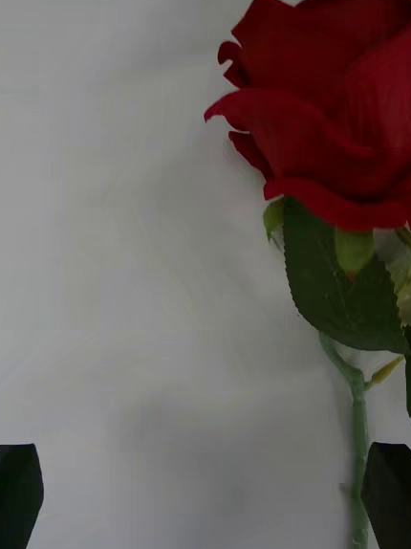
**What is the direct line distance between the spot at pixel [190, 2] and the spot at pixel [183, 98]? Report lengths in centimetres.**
3.8 centimetres

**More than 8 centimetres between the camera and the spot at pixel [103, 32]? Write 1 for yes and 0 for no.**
1

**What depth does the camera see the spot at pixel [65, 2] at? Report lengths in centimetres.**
14.2 centimetres

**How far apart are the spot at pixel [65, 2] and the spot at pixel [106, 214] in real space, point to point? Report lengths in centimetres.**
8.3 centimetres

